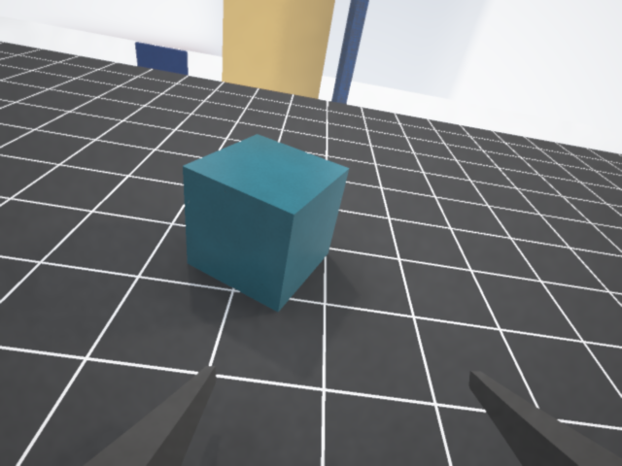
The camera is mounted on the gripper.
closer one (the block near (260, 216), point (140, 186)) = block near (260, 216)
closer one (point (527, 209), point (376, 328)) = point (376, 328)
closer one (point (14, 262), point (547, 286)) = point (14, 262)
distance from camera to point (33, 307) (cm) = 12
